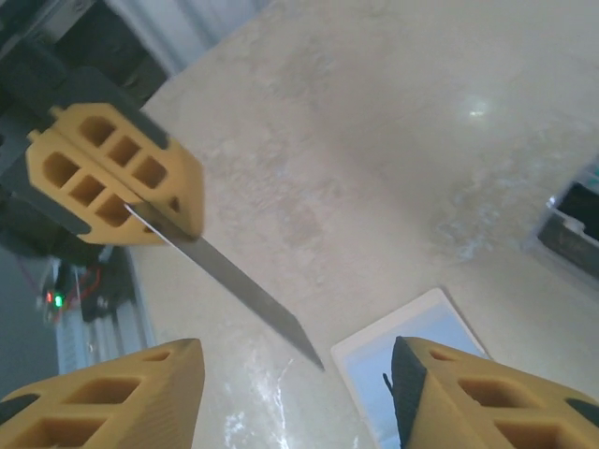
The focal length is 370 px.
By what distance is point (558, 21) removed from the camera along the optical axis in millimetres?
379

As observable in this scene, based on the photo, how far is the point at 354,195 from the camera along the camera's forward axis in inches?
14.95

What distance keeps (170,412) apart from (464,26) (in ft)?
1.628

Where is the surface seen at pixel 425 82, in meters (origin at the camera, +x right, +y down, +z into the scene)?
(0.144, -0.157, 0.412)

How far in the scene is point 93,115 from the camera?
0.131 m

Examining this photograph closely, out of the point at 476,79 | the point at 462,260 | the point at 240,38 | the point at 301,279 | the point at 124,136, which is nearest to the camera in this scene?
the point at 124,136

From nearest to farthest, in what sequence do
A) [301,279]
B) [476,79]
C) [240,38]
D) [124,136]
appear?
[124,136], [301,279], [476,79], [240,38]

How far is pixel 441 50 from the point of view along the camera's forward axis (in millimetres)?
424

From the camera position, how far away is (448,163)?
354 mm

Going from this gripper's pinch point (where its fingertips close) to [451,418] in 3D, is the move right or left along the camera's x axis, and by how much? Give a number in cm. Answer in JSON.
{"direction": "right", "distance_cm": 2.5}

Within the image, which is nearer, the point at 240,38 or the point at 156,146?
the point at 156,146

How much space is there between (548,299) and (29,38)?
0.337 metres

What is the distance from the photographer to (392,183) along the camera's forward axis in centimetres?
36.8

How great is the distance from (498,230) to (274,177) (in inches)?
9.48

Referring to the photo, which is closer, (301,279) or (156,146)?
(156,146)

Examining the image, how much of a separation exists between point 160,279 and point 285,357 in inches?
7.51

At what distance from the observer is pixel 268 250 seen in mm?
390

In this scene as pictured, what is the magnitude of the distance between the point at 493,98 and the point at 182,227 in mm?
352

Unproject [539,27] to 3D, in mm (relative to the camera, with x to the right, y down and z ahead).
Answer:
(255, -205, 385)

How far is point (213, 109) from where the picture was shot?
1.793 ft

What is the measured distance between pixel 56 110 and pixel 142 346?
1.082 ft

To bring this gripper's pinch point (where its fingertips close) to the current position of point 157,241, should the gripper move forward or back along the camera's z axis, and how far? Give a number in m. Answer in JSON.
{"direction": "forward", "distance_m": 0.051}

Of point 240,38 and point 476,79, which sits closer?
point 476,79

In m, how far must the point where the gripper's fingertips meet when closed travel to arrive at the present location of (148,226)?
0.082

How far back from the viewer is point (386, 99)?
16.68 inches

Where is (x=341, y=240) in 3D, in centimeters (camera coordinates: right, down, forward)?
(4.3, 1.8, 36.1)

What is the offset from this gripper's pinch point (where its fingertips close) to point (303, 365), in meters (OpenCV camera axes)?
(0.005, 0.090, 0.225)
